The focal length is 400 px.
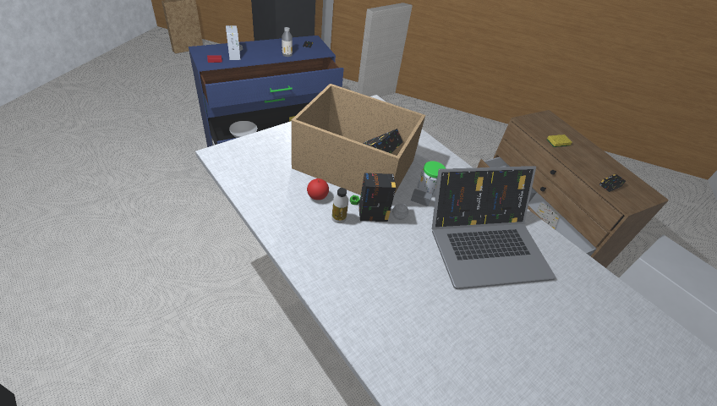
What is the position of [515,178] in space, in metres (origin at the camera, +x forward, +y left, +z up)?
(1.382, -0.536, 0.082)

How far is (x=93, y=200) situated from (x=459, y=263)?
230.9 centimetres

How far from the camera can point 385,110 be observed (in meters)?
1.560

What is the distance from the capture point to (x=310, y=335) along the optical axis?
2.044 meters

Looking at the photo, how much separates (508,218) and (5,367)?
2221 mm

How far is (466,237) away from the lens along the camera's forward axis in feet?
4.540

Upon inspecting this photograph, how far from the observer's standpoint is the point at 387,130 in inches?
63.55

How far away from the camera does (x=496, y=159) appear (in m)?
2.666

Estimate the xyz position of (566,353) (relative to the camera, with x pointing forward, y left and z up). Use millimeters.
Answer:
(1135, -583, -421)

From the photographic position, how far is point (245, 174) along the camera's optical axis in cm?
149.8

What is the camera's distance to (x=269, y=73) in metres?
2.603

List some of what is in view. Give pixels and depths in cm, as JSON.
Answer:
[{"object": "box", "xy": [376, 197], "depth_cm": 132.1}, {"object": "laptop", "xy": [487, 227], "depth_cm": 143.1}, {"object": "block", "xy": [421, 197], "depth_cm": 146.9}, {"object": "jar", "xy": [429, 177], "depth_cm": 146.5}]

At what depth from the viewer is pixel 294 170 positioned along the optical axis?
1.545 metres

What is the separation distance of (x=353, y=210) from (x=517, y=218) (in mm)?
585

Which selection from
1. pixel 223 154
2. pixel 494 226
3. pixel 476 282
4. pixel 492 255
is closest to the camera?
pixel 476 282

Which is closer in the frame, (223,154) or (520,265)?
(520,265)

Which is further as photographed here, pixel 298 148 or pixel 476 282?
pixel 298 148

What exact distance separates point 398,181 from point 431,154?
303 millimetres
